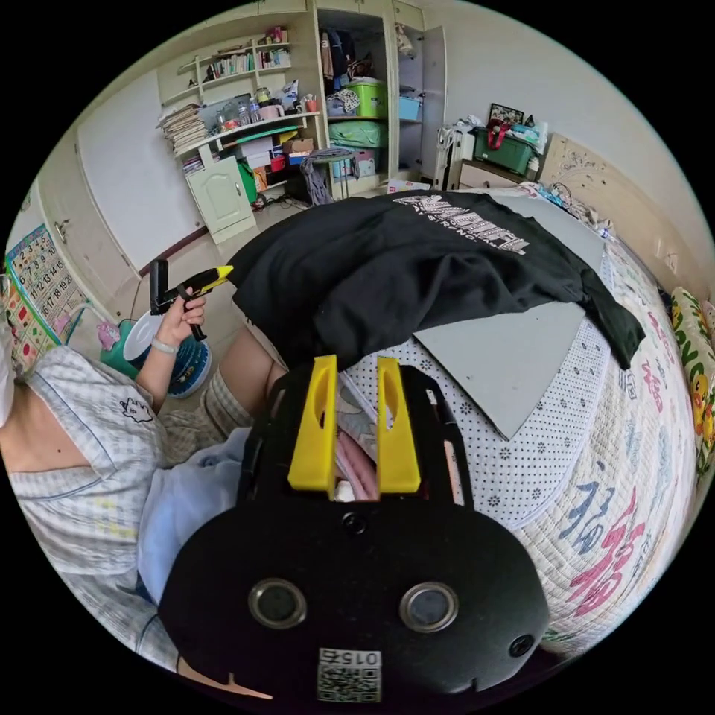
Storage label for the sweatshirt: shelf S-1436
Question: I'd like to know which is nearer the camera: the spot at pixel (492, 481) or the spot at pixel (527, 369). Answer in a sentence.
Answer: Comparing the spot at pixel (492, 481) with the spot at pixel (527, 369), the nearer to the camera is the spot at pixel (492, 481).

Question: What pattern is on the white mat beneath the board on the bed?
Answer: Small dark dots

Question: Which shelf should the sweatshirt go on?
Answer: Shelf S-1436

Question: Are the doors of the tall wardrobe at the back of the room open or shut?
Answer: Open

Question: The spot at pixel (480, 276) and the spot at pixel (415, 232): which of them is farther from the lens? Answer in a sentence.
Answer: Ranking the spot at pixel (480, 276) and the spot at pixel (415, 232) by depth, the farther comes out as the spot at pixel (415, 232).

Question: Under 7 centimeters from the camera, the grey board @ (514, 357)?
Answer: No.

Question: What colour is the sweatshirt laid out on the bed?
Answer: The sweatshirt is black.

